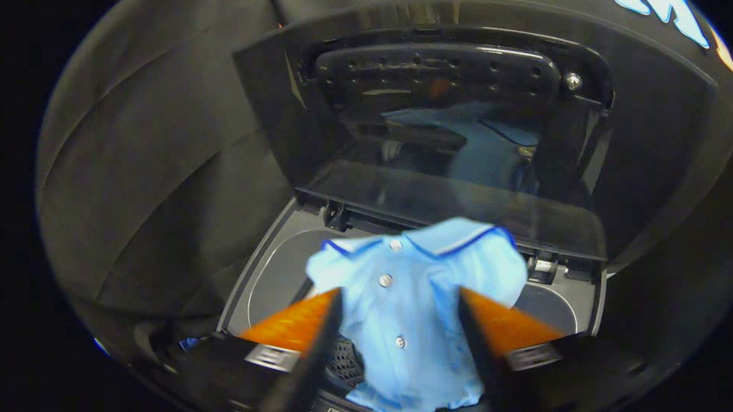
Query: What distance separates the surface at x=546, y=195 from the camera? Report lengths in m.
Result: 0.143 meters
Query: Depth comparison between the surface at x=392, y=194 and the surface at x=204, y=181: which is farther?
Result: the surface at x=204, y=181
Query: Say the depth of the surface at x=361, y=36. Report lengths in m.
Result: 0.111 meters
Query: Tell me if the surface at x=611, y=117 is farther away than the surface at x=235, y=58. (Y/N)
Result: N
